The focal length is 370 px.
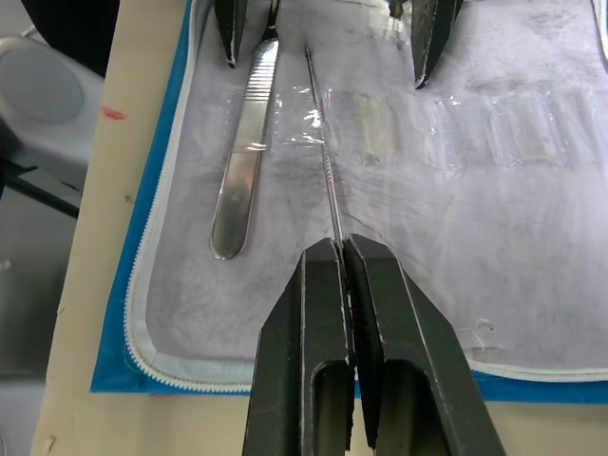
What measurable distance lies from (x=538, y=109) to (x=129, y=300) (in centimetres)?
16.9

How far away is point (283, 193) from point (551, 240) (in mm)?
96

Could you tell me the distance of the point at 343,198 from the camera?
5.08 inches

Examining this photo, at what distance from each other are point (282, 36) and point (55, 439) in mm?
161

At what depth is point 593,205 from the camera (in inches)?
5.34

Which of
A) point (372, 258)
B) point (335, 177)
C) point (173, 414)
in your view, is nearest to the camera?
point (372, 258)

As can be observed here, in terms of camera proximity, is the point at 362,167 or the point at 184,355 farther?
the point at 362,167

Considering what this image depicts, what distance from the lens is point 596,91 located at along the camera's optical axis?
154 mm

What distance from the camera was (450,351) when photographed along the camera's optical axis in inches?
2.37

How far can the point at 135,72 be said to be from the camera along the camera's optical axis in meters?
0.147

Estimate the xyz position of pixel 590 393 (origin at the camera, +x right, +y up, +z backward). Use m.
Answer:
(0.089, -0.053, -0.114)

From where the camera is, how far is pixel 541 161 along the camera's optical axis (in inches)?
5.54

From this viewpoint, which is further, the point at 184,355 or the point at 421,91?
the point at 421,91

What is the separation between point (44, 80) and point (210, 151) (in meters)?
0.255

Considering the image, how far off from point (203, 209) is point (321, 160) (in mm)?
45

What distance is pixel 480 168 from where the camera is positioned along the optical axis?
0.138 m

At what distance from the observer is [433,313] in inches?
2.60

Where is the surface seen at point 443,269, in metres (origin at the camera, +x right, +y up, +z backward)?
(0.046, -0.015, -0.123)

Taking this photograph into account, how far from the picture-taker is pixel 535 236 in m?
0.129

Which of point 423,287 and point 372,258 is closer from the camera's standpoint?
point 372,258

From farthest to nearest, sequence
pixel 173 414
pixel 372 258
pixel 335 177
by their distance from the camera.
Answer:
1. pixel 335 177
2. pixel 173 414
3. pixel 372 258

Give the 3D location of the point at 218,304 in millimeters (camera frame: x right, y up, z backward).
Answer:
(-26, -25, -114)

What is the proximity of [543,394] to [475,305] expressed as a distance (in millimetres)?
33
